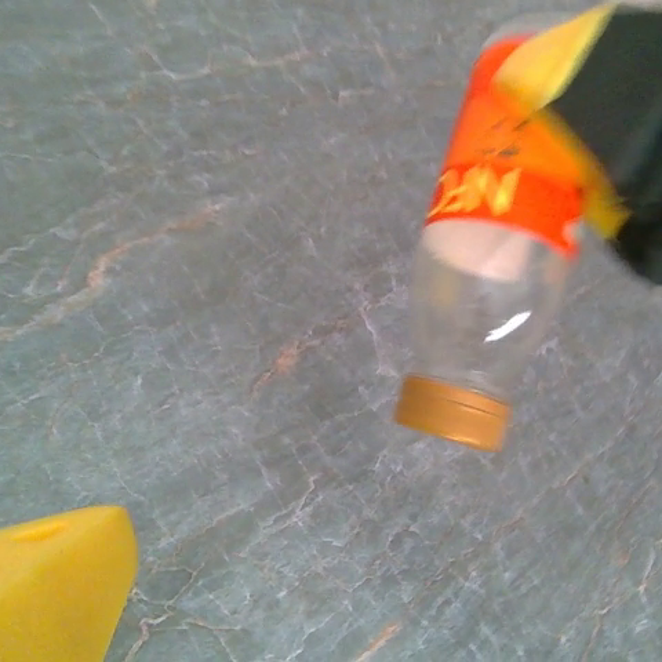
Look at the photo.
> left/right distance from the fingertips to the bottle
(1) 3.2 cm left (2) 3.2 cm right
(2) 3.2 cm right
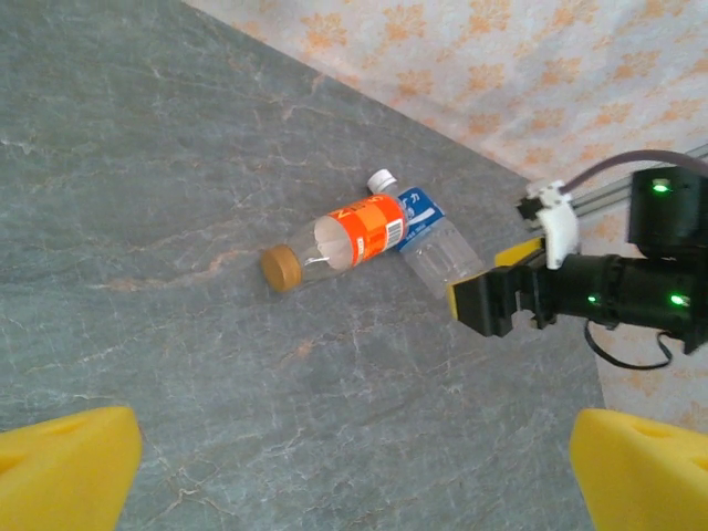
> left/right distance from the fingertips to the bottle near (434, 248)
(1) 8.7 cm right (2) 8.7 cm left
(1) 8.7 cm right
